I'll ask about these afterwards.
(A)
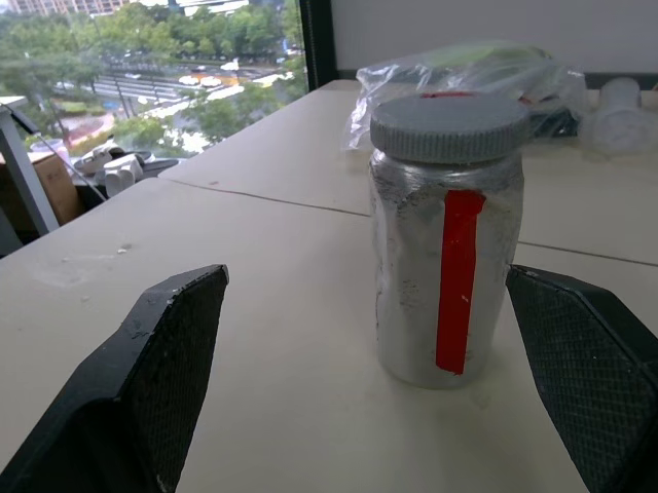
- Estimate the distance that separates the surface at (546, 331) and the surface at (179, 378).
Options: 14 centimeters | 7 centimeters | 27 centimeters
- 7 centimeters
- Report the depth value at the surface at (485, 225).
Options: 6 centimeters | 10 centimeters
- 10 centimeters
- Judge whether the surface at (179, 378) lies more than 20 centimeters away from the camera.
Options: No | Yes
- No
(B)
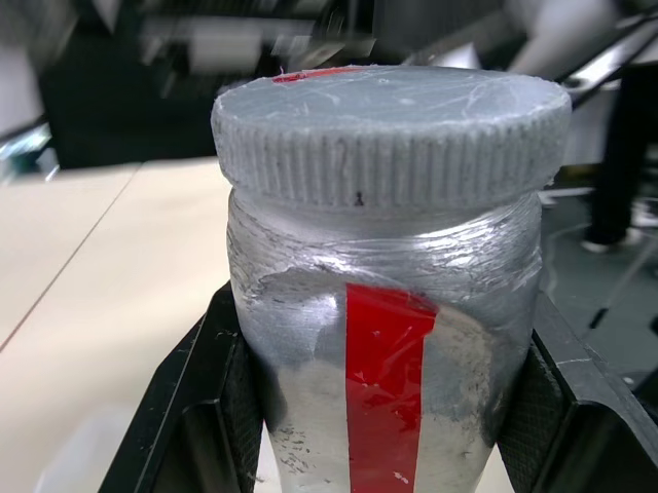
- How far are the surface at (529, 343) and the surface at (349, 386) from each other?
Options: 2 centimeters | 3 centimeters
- 3 centimeters
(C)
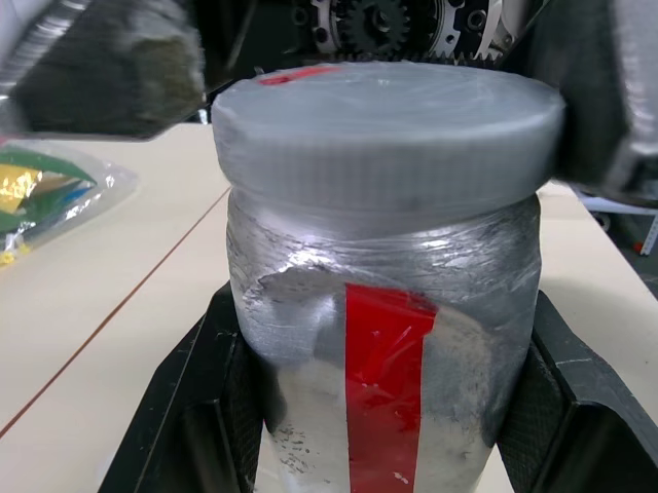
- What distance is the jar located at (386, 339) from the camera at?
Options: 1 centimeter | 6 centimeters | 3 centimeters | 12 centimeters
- 6 centimeters
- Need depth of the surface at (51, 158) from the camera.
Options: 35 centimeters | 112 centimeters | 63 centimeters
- 35 centimeters
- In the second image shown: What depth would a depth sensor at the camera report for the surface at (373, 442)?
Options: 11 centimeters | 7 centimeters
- 7 centimeters
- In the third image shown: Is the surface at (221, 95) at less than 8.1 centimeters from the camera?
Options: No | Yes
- Yes
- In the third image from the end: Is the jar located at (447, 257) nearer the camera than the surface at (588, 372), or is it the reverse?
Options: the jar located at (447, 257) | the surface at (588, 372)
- the surface at (588, 372)
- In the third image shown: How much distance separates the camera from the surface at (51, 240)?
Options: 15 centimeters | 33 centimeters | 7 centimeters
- 33 centimeters
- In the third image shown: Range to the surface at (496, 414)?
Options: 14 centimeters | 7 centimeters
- 7 centimeters
